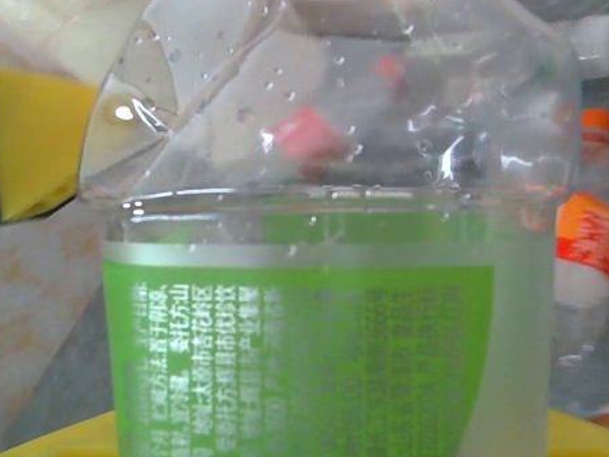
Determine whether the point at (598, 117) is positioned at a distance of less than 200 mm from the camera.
nope
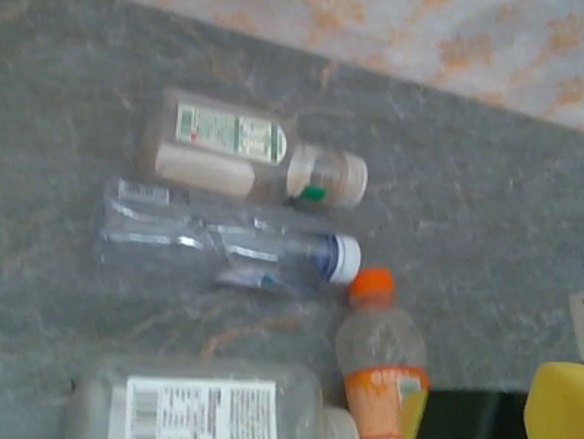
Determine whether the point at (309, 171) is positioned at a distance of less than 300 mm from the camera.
nope
